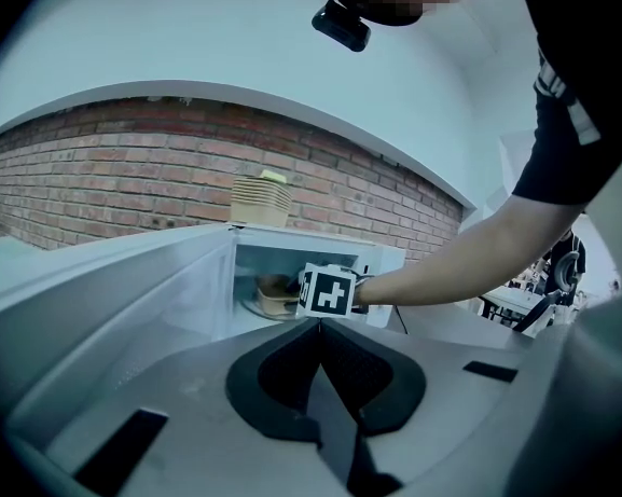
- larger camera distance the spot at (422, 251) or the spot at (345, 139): spot at (422, 251)
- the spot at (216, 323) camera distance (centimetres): 22
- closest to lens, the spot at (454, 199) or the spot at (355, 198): spot at (355, 198)
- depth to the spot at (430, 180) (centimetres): 75
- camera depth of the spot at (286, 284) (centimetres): 49
